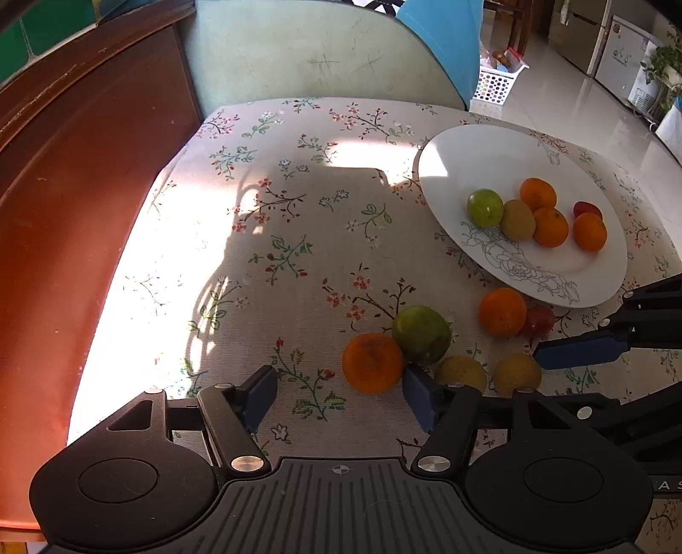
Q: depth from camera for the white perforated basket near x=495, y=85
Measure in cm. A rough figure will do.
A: The white perforated basket near x=495, y=85 sits about 92 cm away.
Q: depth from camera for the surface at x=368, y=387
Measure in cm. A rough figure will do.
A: The surface at x=368, y=387 sits about 15 cm away.
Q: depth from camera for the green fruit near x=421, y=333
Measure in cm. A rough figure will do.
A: The green fruit near x=421, y=333 sits about 16 cm away.
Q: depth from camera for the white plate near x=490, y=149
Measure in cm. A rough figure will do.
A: The white plate near x=490, y=149 sits about 26 cm away.
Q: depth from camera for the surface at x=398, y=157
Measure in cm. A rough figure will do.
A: The surface at x=398, y=157 sits about 26 cm away.
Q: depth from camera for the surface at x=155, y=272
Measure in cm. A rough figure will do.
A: The surface at x=155, y=272 sits about 20 cm away.
